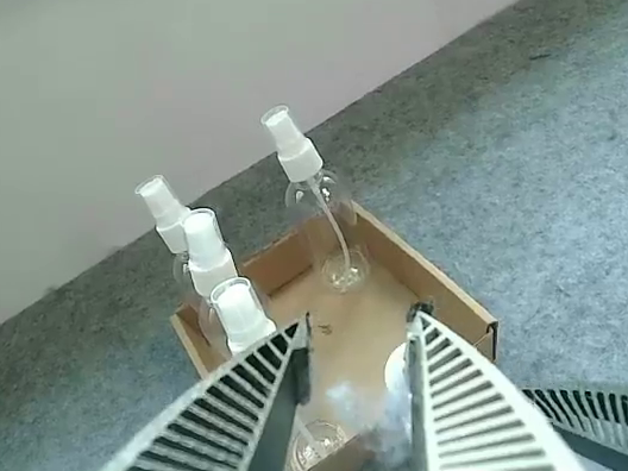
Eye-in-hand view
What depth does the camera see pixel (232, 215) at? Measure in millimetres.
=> 482
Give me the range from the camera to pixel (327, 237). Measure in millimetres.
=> 354
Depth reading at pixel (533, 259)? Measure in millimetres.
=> 363
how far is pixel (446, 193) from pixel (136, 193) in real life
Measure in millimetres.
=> 268
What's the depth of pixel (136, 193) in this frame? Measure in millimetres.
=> 479
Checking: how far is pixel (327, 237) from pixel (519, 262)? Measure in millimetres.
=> 133
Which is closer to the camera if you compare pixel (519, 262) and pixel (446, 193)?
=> pixel (519, 262)
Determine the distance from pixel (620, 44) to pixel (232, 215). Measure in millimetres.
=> 391
